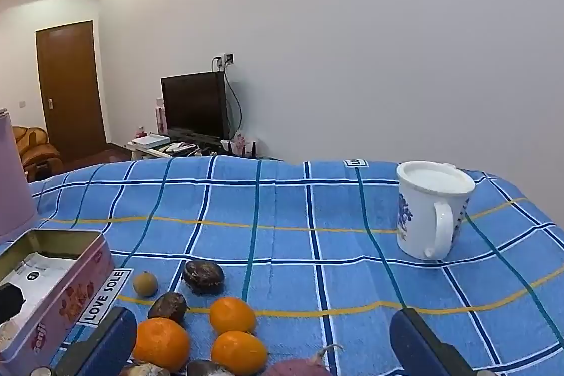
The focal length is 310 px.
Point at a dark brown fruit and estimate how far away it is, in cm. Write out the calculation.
Pixel: (204, 277)
Edge pixels: (183, 277), (224, 277)
Size in pixels = 224 - 183 = 41 px
Physical size ≈ 4.1 cm
Distance = focal length · physical size / size in pixels = 310 · 4.1 / 41 = 31.0 cm
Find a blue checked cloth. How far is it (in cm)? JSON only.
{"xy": [301, 241], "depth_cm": 37.8}
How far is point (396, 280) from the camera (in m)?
0.292
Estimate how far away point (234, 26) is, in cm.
161.7
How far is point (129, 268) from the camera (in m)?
0.339
